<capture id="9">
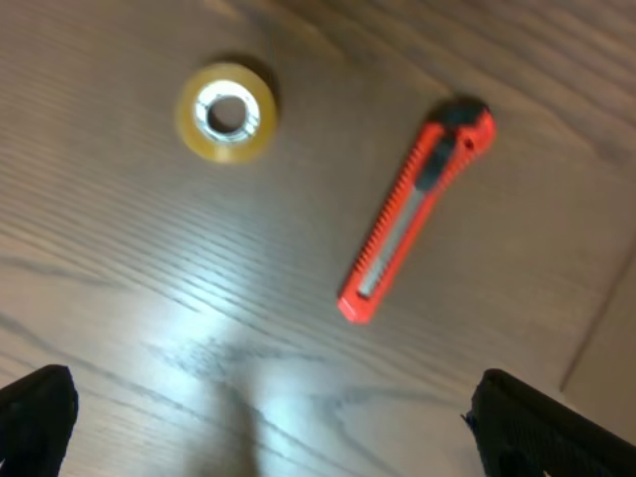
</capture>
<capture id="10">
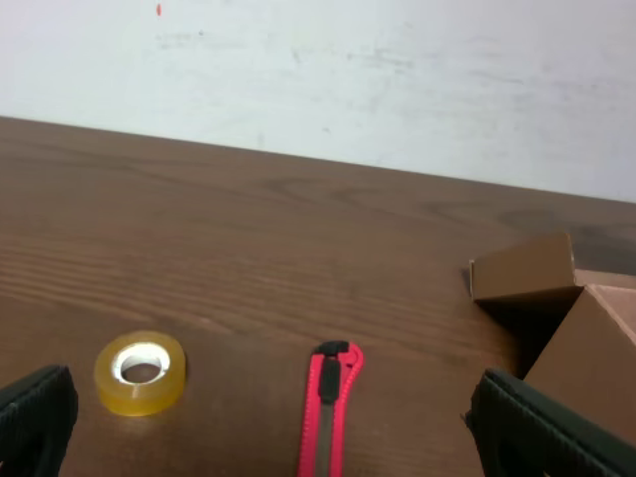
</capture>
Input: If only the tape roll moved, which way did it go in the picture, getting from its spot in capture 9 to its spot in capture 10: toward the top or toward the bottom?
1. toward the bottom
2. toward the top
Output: 1
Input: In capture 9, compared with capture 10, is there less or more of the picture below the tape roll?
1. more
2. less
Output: 1
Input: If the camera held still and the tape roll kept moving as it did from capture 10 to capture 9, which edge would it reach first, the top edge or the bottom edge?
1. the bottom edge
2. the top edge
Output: 2
